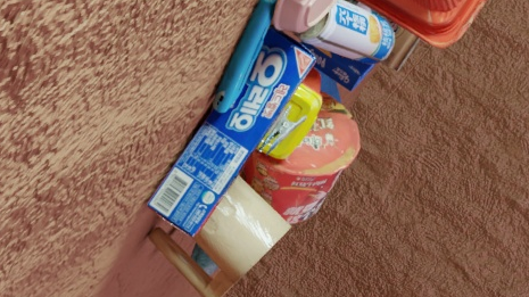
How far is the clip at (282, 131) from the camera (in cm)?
100.2
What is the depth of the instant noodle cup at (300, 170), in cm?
118.3
